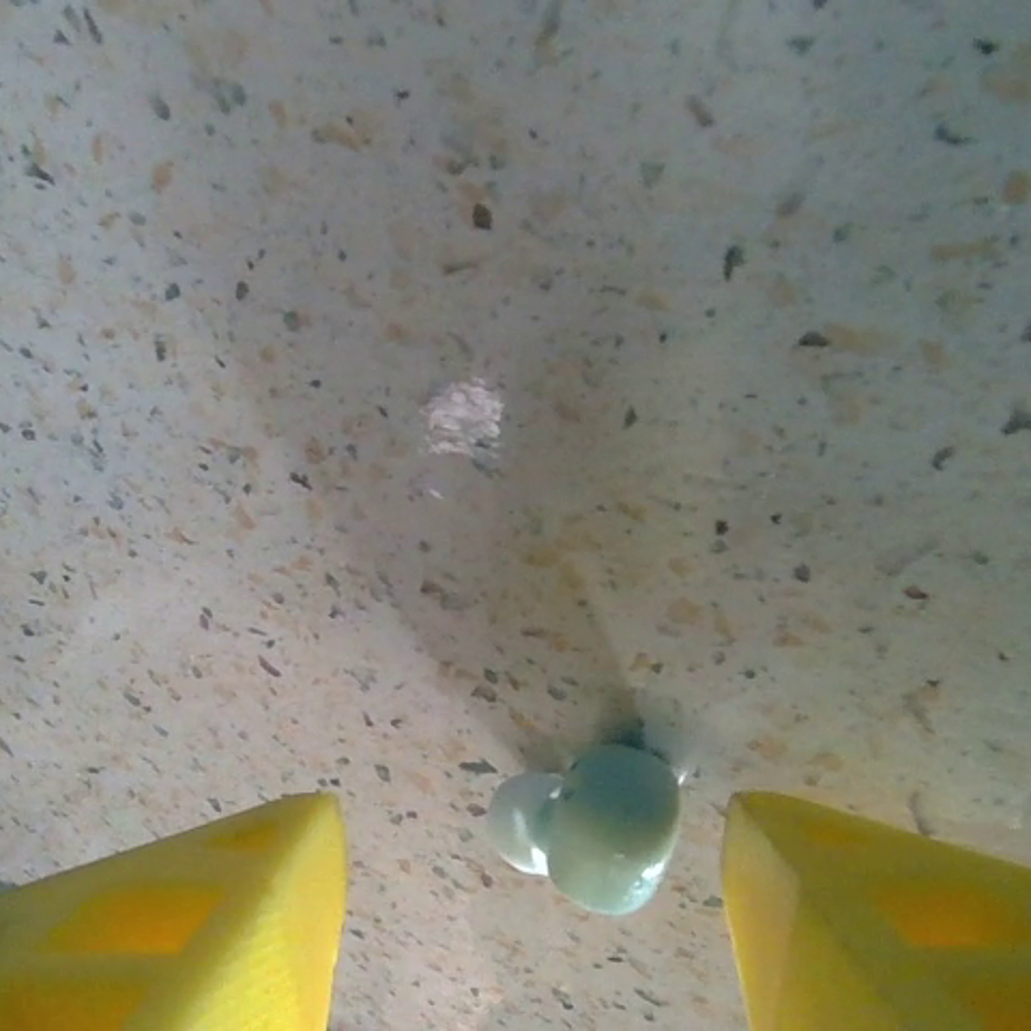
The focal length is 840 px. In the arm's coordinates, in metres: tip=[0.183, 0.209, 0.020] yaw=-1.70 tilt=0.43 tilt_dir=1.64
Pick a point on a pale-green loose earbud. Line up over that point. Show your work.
Pale-green loose earbud: at (602, 825)
Spot straight below the gripper: (549, 805)
Offset right in the picture ≈ 0.007 m
Offset up in the picture ≈ 0.001 m
Picture right, in the arm's axes = (cos(yaw), sin(yaw)) = (cos(-1.70), sin(-1.70)) = (-0.129, -0.992)
Picture up, in the arm's axes = (-sin(yaw), cos(yaw)) = (0.992, -0.129)
Move = offset right × picture right + offset up × picture up = 0.007 × (-0.129, -0.992) + 0.001 × (0.992, -0.129) = (0.000, -0.007) m
Goal = tip + move = (0.183, 0.209) + (0.000, -0.007) = (0.183, 0.202) m
Length of the move = √(0.000² + (-0.007)²) = 0.007 m
Lined up already (within 0.02 m)? 0.007 < 0.02, so yes
